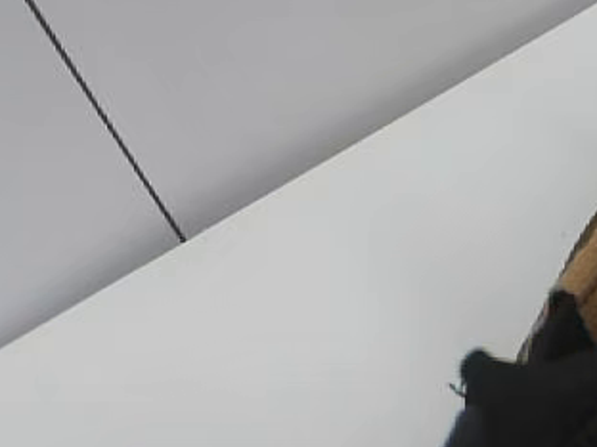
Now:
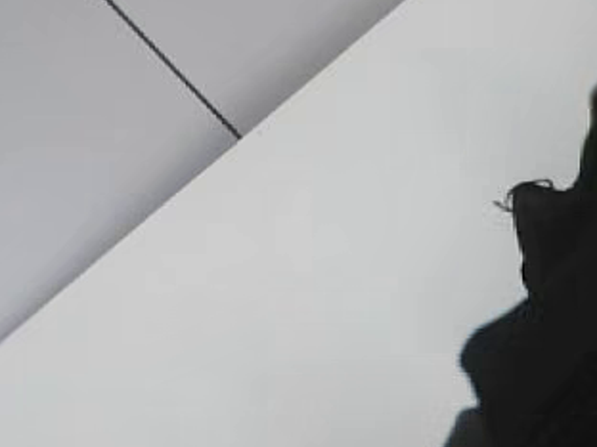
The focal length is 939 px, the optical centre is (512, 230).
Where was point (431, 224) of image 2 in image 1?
[359, 357]
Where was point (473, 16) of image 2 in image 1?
[433, 162]
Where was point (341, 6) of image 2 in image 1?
[308, 130]
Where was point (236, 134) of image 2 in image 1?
[180, 236]
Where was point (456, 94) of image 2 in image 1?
[405, 233]
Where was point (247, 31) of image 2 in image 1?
[213, 139]
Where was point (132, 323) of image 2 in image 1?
[33, 410]
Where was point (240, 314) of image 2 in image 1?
[148, 417]
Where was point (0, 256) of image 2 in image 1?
out of view
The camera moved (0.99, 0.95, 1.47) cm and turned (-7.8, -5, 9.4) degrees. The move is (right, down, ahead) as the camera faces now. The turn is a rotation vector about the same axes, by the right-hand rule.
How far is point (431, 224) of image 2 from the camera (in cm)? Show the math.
Same point in image 1: (359, 357)
Lens distortion: small
Without the rotation = (359, 357) rotated by (7.8, 5, -9.4) degrees = (455, 244)
Parallax in x = 455 − 431 = 24 px
Pixels from centre = 455 − 512 = -57 px
Depth = (focal length × move right − pixels from centre × move ahead) ÷ parallax = (939 × 0.99 − (-57) × 1.47) ÷ 24 = (929.61 − (-83.79)) ÷ 24 = 1013.4 ÷ 24 = 42.2 cm
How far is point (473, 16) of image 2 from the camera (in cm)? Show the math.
Same point in image 1: (433, 162)
Lens distortion: small
Without the rotation = (433, 162) rotated by (7.8, 5, -9.4) degrees = (493, 40)
Parallax in y = 40 − 16 = 24 px
Pixels from centre = 40 − 230 = -190 px
Depth = (focal length × move down − pixels from centre × move ahead) ÷ parallax = (939 × 0.95 − (-190) × 1.47) ÷ 24 = (892.05 − (-279.3)) ÷ 24 = 1171.35 ÷ 24 = 48.8 cm
